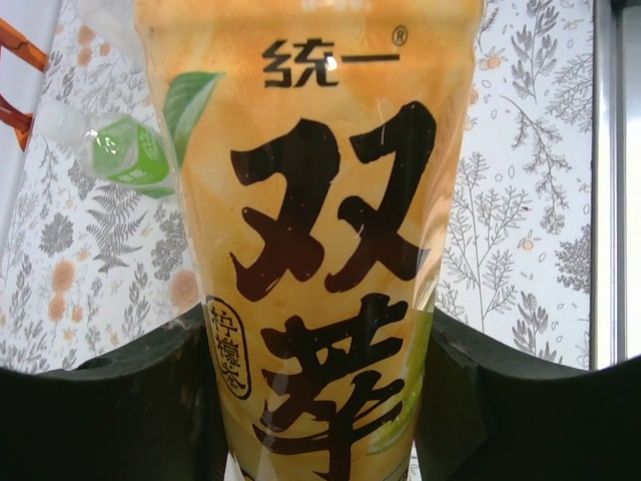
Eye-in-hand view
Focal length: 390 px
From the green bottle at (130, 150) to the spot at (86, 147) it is 3.6 centimetres.
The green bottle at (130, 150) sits 35.7 centimetres from the camera.
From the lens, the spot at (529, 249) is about 31.9 centimetres away.
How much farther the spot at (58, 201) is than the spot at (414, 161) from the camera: 47.2 centimetres.
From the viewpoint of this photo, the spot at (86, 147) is 33.4 centimetres away.
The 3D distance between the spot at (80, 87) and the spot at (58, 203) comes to 17.2 centimetres.
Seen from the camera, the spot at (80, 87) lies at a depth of 55.5 centimetres.
